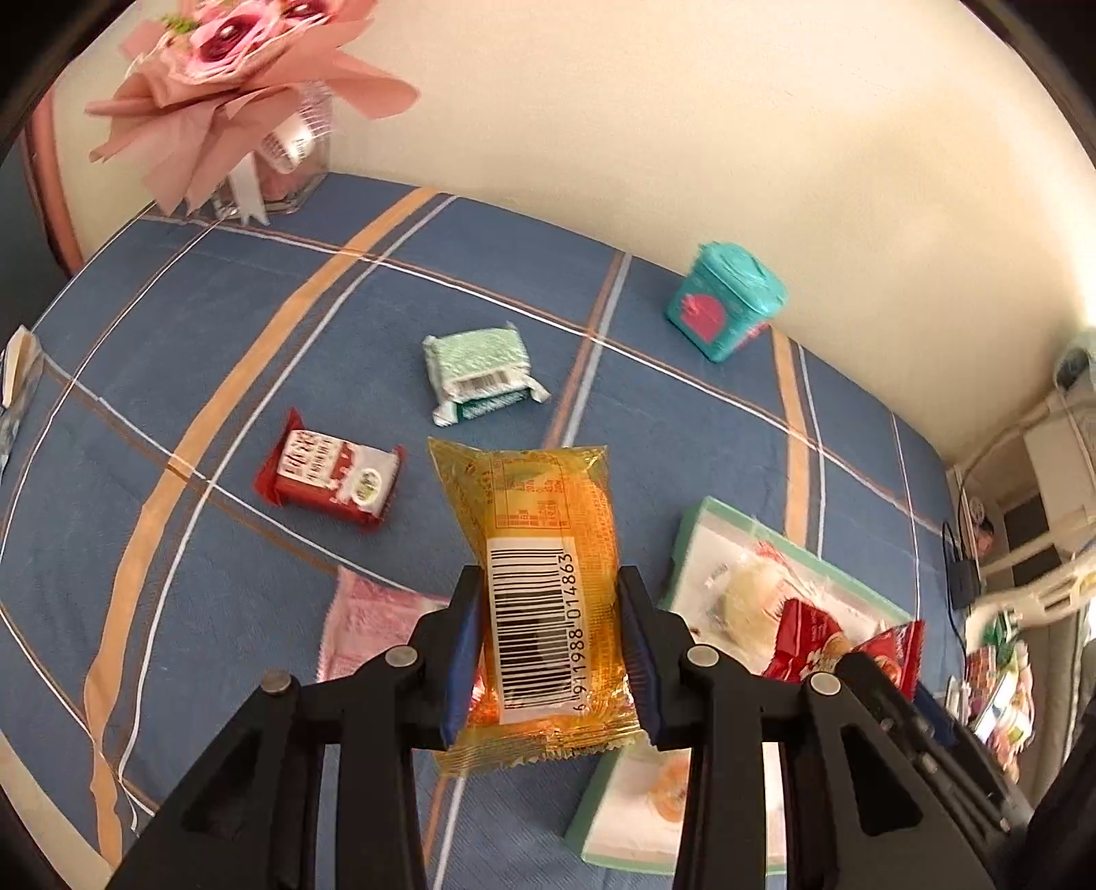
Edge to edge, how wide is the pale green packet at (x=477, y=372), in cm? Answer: 6.4
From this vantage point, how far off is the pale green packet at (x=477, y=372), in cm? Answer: 25.6
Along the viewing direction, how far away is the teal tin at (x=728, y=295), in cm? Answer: 30.4
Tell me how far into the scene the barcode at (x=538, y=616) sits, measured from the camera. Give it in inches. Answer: 3.9
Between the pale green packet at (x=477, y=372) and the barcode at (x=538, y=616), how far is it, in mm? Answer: 188
